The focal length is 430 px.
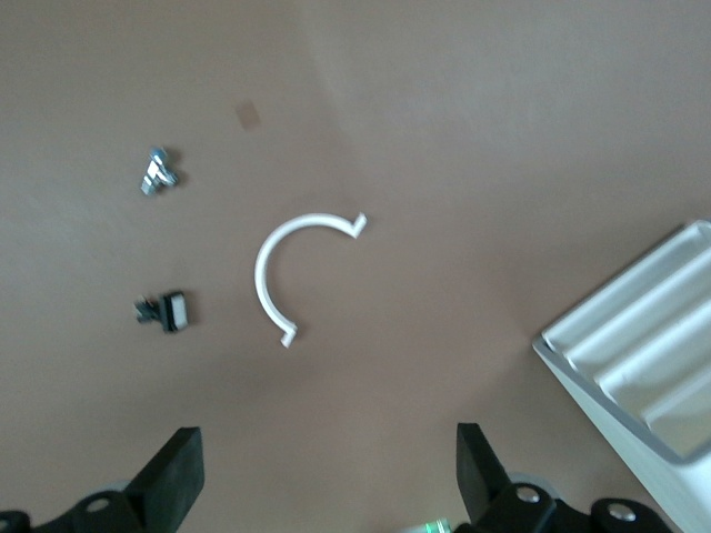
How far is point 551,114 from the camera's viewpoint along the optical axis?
545 mm

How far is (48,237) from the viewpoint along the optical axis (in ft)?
1.835

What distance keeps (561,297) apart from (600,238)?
0.306ft

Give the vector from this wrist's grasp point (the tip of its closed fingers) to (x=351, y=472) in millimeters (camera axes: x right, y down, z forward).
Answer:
(-1, 234, 467)

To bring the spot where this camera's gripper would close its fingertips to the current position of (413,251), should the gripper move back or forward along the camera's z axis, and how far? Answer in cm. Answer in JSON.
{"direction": "forward", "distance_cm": 40.9}

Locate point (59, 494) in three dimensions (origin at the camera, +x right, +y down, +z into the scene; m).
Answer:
(-0.439, 0.328, 0.627)

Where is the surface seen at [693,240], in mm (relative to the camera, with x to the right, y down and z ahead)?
(435, -40, 555)

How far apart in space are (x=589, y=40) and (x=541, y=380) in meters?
0.450

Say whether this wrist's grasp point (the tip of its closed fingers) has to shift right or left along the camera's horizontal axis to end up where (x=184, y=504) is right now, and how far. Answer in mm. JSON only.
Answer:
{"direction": "left", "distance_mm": 44}

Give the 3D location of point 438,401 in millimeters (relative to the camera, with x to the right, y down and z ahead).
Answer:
(113, 185, 612)

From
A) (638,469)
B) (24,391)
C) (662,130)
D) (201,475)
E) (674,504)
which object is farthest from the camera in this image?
(24,391)

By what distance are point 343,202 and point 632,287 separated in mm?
397

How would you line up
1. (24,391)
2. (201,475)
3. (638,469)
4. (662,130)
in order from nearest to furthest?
(201,475) < (638,469) < (662,130) < (24,391)

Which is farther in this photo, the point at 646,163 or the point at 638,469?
the point at 646,163

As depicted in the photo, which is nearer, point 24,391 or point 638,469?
point 638,469

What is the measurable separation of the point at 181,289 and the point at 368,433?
1.085ft

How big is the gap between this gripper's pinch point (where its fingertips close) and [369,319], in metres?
0.425

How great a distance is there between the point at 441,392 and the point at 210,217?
0.397m

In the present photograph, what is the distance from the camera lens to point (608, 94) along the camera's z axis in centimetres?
54.1

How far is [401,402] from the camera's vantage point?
2.008 feet

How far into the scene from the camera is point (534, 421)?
621mm

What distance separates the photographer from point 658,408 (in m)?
0.383

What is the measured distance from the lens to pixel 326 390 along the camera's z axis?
60.6cm

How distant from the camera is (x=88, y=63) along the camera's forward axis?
20.53 inches

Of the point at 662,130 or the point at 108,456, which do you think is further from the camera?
the point at 108,456

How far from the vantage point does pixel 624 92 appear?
1.776ft

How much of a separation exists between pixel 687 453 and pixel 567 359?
18.5 centimetres
